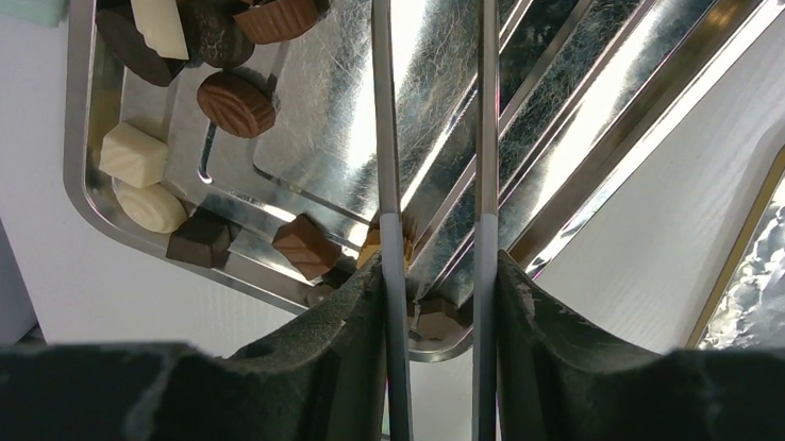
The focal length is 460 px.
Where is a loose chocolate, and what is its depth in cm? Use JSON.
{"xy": [236, 103], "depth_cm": 21.2}
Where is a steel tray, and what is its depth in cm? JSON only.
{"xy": [78, 122], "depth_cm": 23.2}
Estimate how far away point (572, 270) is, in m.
0.27
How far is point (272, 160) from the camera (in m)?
0.25
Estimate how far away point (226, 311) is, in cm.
32.3
